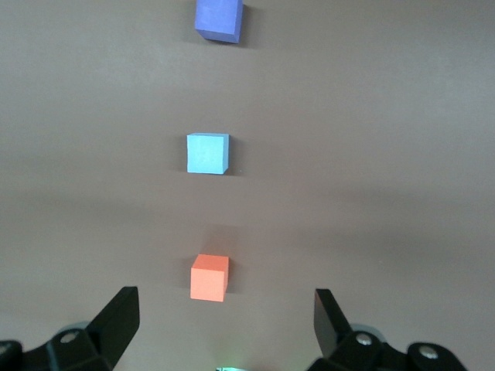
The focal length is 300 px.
- How far ahead along the tool axis is the blue block at [219, 17] from the TCP?
- 0.304 m
- Do I correct left or right to get aligned with the blue block at [219, 17]?
- left
- Tell me whether the hand should shift up or down, as the wrist camera sees it, to point at the blue block at [219, 17].
- up
